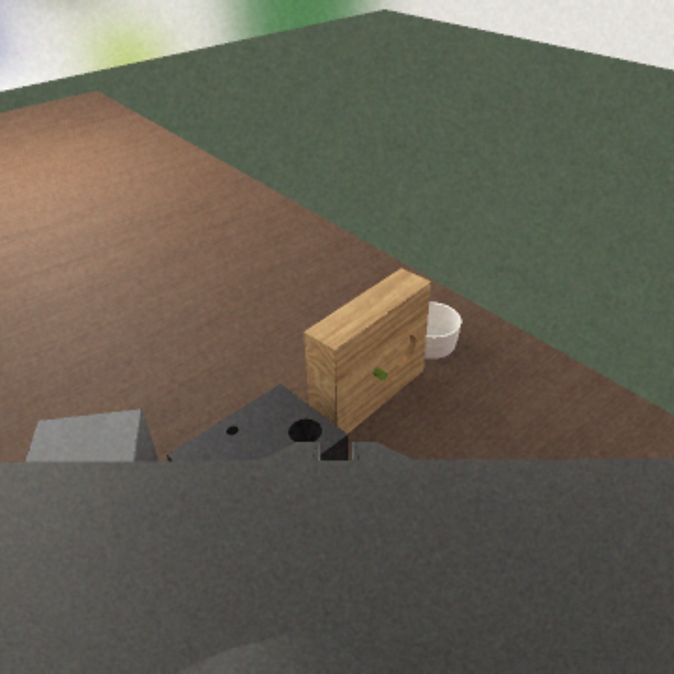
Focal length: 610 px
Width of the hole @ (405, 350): 25mm
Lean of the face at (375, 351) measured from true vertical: 0°
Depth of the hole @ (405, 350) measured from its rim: 5mm
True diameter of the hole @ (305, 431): 21mm
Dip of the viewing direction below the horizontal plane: 39°
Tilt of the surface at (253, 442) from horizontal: 0°
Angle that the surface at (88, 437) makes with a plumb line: 90°
